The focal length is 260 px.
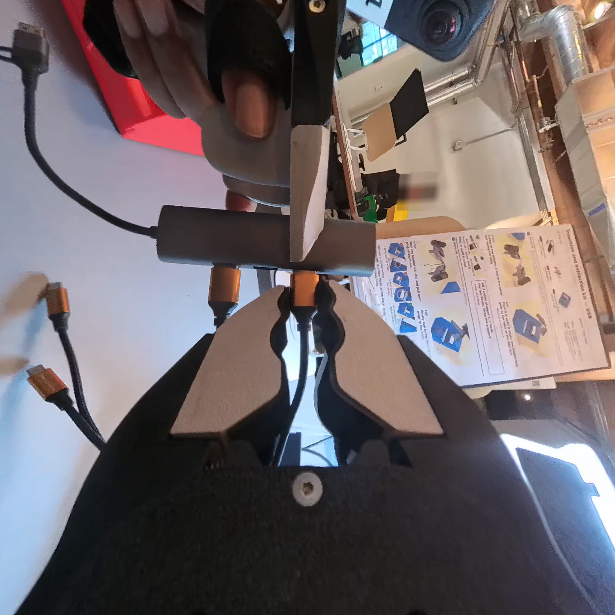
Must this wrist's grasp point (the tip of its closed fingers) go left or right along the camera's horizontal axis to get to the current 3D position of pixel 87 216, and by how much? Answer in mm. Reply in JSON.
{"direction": "left", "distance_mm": 187}

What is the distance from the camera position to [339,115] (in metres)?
1.747

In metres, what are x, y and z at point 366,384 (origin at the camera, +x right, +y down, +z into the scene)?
(0.017, 0.023, 0.075)

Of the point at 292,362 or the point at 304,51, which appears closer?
the point at 304,51

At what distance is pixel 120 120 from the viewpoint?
0.244 metres

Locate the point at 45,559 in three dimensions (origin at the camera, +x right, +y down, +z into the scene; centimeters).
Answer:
(-16.6, 15.9, 16.3)

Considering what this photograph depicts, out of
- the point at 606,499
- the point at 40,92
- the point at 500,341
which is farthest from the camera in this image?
the point at 500,341

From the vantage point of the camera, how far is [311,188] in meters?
0.109

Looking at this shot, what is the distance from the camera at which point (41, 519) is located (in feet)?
0.541

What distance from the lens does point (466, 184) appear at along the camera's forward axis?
413.5cm

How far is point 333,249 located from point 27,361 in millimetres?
213

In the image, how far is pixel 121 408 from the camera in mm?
219

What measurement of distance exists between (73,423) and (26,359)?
0.180 ft

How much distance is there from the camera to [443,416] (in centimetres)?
6.7

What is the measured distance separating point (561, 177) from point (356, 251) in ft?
17.406

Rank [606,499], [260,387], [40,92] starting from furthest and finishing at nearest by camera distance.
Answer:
[606,499]
[40,92]
[260,387]

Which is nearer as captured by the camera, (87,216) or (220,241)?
(220,241)

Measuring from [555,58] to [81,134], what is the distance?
4.421m

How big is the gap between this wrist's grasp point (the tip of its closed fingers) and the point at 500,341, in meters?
0.478

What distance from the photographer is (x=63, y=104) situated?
216mm

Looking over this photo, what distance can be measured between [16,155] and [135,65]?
0.470 feet

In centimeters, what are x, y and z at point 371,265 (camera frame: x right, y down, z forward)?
(3.3, -2.2, 13.3)

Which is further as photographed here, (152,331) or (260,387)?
(152,331)

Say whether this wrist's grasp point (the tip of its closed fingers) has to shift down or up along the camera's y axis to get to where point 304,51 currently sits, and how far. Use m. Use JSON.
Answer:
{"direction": "up", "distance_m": 0.087}

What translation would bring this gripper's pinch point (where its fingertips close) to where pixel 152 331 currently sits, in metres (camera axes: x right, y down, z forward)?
(-0.153, 0.032, 0.113)

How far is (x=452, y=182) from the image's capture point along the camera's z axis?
4.211 m

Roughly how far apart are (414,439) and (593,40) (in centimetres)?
559.2
